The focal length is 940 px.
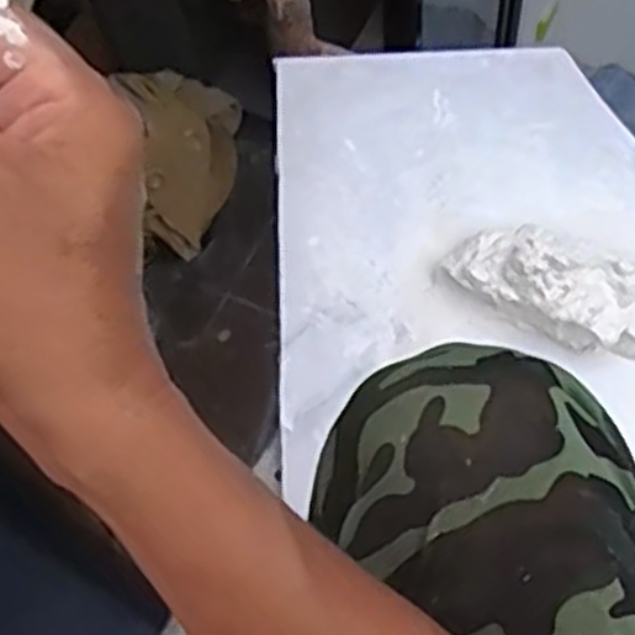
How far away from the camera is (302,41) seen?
1.008m

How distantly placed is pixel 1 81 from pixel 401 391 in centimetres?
17.9

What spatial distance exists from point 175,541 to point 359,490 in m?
0.102

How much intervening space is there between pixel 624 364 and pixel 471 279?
6.02 inches

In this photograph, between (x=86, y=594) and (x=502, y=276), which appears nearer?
(x=502, y=276)

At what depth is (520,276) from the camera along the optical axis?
2.571 feet

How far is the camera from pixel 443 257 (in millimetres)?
862

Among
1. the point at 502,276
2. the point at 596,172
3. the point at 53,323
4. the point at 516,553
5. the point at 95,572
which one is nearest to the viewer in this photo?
the point at 53,323

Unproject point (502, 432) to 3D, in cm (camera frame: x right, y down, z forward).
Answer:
(7.1, 4.4, 35.6)

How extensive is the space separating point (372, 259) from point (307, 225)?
0.073 m

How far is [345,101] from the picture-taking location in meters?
0.958

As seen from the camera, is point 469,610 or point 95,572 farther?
point 95,572

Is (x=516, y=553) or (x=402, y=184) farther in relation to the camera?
(x=402, y=184)

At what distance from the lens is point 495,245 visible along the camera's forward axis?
0.822 meters

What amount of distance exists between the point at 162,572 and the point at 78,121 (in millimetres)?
133

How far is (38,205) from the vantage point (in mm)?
257

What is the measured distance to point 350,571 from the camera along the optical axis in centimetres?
29.9

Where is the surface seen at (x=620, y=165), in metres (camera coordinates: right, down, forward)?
(0.294, -0.148, 0.894)

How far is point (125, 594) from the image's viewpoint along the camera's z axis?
5.170 feet

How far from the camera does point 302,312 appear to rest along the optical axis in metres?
0.833

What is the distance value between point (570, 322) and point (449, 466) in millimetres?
448

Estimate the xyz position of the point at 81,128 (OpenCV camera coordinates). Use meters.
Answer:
(-0.062, -0.050, 0.268)

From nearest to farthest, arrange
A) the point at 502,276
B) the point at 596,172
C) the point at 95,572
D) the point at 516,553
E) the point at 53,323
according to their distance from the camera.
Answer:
the point at 53,323 < the point at 516,553 < the point at 502,276 < the point at 596,172 < the point at 95,572
